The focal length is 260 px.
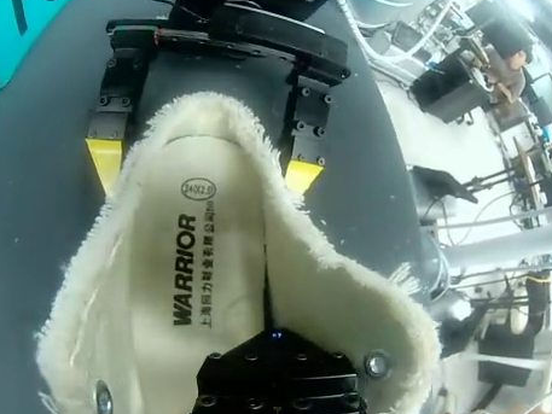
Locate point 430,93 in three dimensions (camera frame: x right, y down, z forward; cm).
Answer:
(119.4, -93.6, 159.8)

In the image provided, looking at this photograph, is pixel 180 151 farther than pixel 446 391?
No

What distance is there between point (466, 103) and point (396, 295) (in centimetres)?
229.8

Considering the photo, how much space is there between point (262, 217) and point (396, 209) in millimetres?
139

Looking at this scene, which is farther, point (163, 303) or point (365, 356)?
point (163, 303)

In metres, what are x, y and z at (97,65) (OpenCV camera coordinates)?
(-0.141, -0.120, 0.144)

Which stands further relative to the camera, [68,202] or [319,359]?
[68,202]

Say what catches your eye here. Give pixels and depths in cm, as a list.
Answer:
- printed insole (190, 293): 10.7 cm

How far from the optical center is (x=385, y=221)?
197mm

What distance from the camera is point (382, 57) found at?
4.670ft

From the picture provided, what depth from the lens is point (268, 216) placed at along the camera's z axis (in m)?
0.113

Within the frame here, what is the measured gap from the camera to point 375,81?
0.266m

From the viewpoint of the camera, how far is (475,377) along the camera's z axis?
1.248 metres

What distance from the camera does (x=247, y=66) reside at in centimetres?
19.3

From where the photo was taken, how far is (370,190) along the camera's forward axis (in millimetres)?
200

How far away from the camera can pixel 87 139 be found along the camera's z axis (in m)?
0.092

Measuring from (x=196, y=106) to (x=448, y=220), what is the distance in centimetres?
118.9

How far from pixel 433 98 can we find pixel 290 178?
6.852 ft
